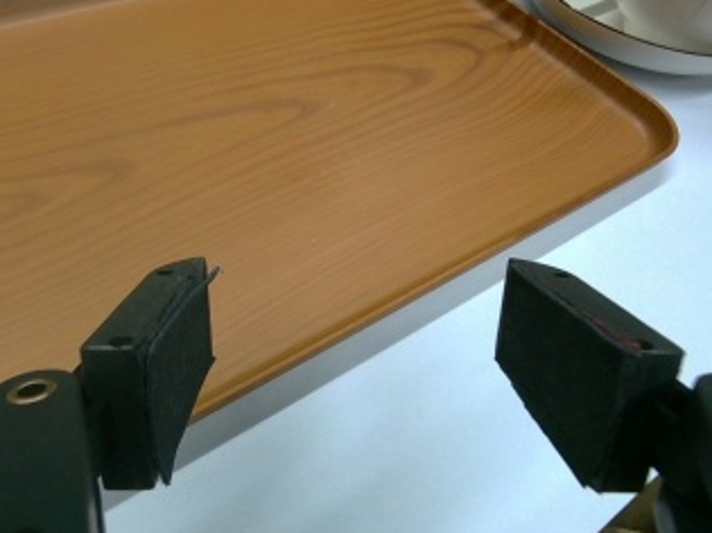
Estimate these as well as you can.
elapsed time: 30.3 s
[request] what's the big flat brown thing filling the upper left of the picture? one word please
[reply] tray
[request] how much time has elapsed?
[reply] 30.3 seconds
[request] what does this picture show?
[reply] a robot gripper's two dark fingers are open over the edge of a brown wood-grain tray on a white surface.
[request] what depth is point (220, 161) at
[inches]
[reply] 8.9 in
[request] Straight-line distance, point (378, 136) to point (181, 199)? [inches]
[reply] 4.1 in
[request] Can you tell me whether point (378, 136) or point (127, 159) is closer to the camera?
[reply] point (127, 159)
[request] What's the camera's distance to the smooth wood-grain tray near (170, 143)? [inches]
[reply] 9.0 in
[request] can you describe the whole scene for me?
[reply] a brown tray with a wood-grain pattern and a raised rim lies on a white surface, taking up much of the view. two black gripper fingers reach in from the lower left and lower right, with nothing held between them. part of some white dishware with a dark rim shows in the top right corner.
